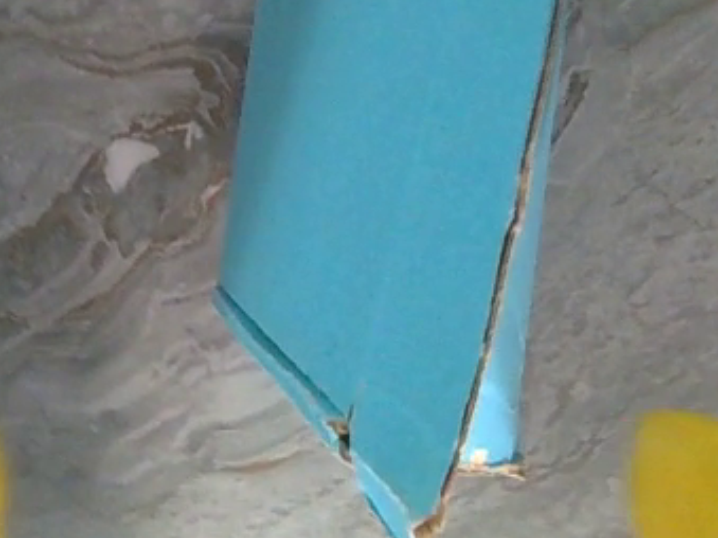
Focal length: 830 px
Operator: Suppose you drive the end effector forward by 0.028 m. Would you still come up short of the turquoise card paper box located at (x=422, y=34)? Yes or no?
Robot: yes
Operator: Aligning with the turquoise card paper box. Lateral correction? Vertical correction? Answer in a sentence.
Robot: Move 0.019 m to the right and 0.028 m up to align with the turquoise card paper box.
